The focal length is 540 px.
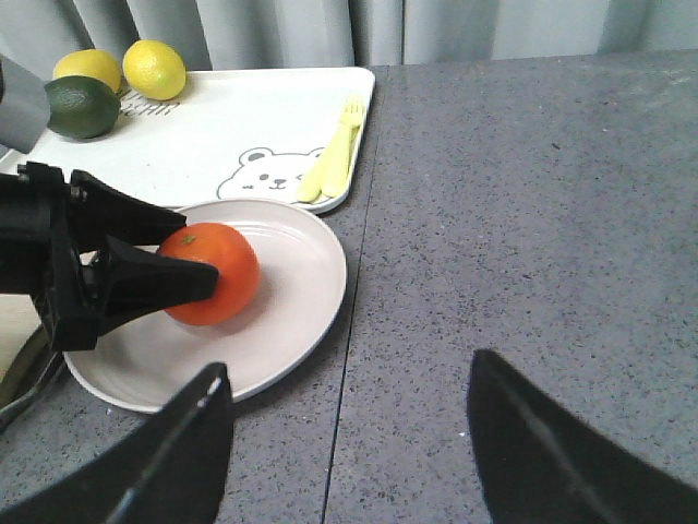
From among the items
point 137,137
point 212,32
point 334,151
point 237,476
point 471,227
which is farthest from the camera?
point 212,32

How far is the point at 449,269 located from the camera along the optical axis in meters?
0.405

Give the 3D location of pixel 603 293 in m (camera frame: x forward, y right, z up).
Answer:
(0.372, 0.178, -0.030)

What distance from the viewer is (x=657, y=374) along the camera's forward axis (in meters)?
0.323

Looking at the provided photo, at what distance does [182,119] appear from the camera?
614 millimetres

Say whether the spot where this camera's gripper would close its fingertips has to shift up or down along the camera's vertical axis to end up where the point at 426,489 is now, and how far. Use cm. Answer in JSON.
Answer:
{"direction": "down", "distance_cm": 9.5}

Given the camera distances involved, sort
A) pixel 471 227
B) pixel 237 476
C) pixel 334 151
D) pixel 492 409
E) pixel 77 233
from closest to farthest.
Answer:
pixel 492 409
pixel 237 476
pixel 77 233
pixel 471 227
pixel 334 151

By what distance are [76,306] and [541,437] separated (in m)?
0.235

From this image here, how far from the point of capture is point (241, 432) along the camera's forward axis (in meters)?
0.323

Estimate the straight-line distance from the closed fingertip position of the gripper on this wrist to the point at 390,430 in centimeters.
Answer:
21.2

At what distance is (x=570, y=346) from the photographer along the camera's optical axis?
34.3 cm

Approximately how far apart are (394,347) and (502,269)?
0.106 metres

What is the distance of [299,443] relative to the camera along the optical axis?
31.4 cm

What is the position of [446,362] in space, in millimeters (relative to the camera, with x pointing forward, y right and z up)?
(344, 65, -73)

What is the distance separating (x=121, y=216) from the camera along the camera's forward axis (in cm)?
34.9

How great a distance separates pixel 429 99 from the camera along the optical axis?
0.596 meters

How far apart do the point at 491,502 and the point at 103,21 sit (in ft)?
2.476

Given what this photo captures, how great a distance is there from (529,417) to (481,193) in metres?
0.399

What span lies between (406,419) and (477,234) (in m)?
0.173

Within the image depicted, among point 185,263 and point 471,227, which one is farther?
point 471,227

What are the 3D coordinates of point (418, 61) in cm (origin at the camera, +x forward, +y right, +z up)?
(67.0, 9.0, 23.3)

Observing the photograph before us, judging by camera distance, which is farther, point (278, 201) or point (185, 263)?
point (278, 201)

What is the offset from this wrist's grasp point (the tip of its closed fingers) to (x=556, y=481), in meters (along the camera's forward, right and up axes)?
(-0.045, 0.025, 0.001)

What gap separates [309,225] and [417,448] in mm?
190

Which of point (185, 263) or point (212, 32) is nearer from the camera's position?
point (185, 263)

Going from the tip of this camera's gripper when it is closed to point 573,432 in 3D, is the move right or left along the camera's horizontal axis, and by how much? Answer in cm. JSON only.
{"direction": "right", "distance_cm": 3.1}

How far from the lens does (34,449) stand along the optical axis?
331mm
